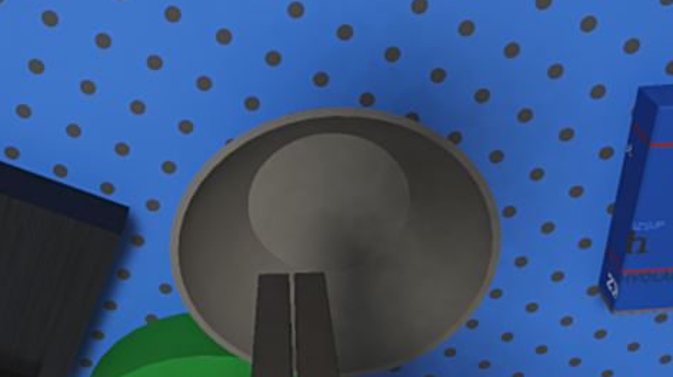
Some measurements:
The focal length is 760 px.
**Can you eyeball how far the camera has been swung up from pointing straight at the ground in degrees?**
About 30°.

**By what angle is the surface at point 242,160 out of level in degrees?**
About 55°.

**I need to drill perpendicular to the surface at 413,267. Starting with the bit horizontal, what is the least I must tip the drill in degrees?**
About 37°.

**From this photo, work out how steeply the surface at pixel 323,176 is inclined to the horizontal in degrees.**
About 0°.

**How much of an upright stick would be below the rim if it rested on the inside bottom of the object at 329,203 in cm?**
About 2.9 cm.

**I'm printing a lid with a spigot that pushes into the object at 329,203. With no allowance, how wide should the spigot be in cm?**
About 9.0 cm.

